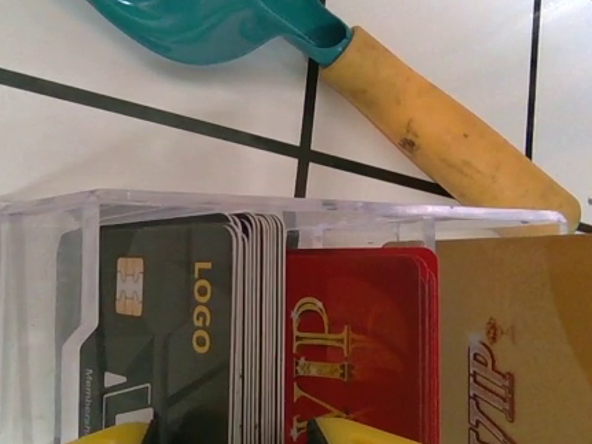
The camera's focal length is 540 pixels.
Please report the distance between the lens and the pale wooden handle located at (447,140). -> 6 inches
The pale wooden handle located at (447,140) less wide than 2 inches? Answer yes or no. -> yes
